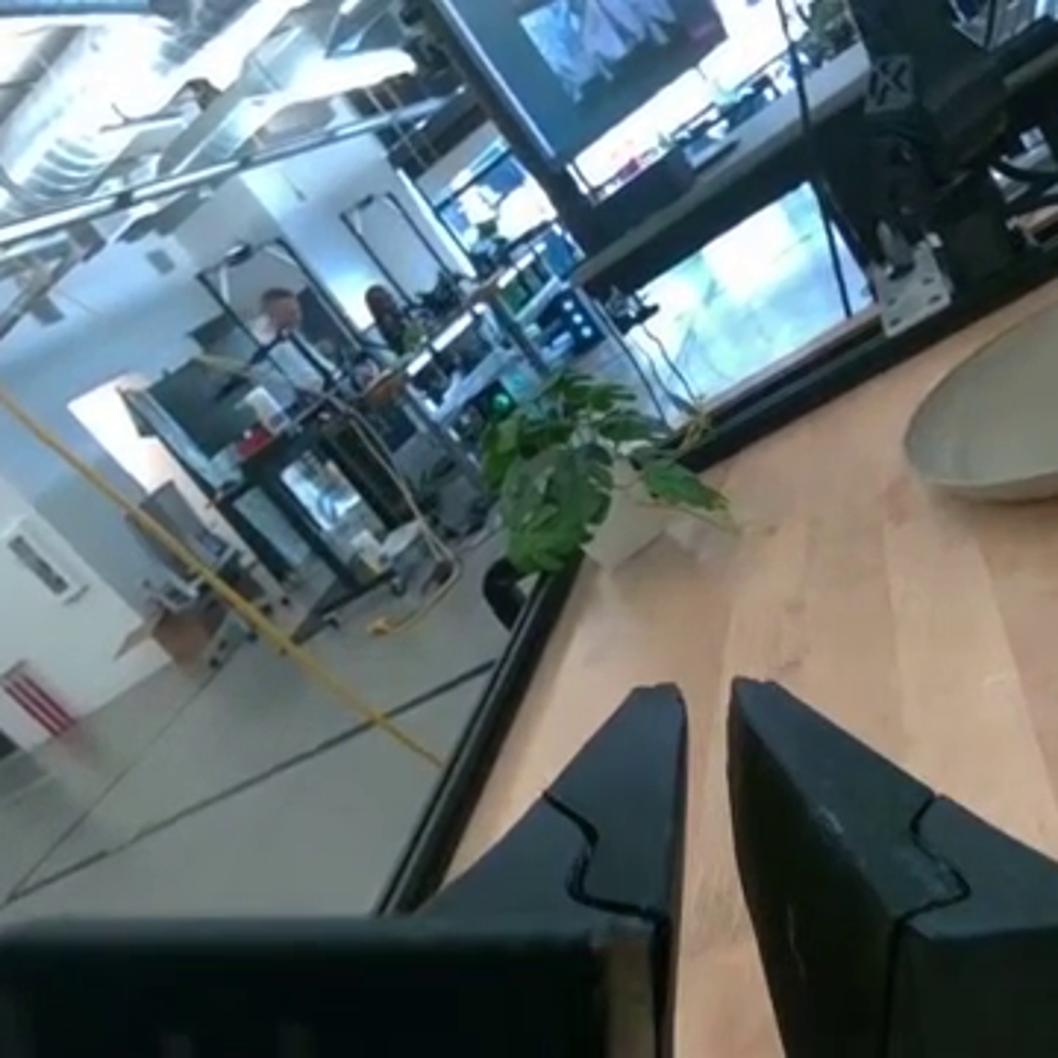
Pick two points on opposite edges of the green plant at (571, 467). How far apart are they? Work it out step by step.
Actual span ≈ 12.4 cm
Endpoints: (495, 493), (668, 435)
Span in the image = sqrt((668 - 495)^2 + (493 - 435)^2) = 182 px
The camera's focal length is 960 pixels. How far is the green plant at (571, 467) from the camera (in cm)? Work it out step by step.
Depth = focal length * actual span / span in the image = 960 * 12.4 / 182 = 65.4 cm
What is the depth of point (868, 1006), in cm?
6.3
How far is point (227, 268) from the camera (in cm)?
409.4
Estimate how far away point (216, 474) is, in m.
3.877
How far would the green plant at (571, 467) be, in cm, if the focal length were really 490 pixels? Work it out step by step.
Depth = focal length * actual span / span in the image = 490 * 12.4 / 182 = 33.4 cm
